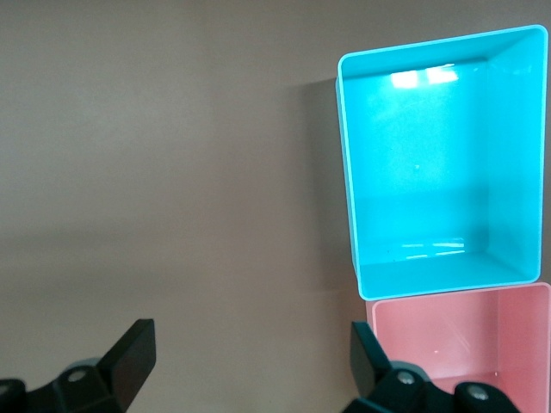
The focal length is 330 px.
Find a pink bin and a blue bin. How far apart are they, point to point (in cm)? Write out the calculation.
Pink bin: at (486, 335), depth ≈ 56.4 cm
Blue bin: at (442, 116), depth ≈ 49.5 cm
Gap in the image plane ≈ 37.3 cm
Depth gap = 56.4 − 49.5 = 6.9 cm
Distance = √(gap in the image plane² + depth gap²) = √(37.3² + 6.9²) = 37.9 cm
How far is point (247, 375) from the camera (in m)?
0.595
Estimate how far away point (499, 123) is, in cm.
47.0
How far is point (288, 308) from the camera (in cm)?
56.5
